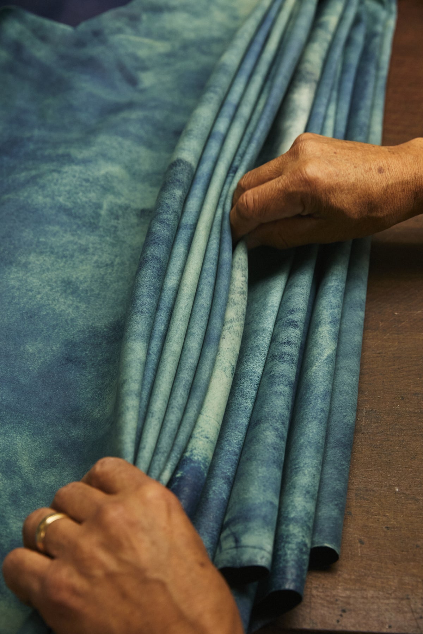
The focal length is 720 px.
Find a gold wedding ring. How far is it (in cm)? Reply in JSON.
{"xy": [44, 529], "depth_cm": 36.4}
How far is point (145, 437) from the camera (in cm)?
39.0
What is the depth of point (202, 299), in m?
0.447
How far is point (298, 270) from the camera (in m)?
0.496
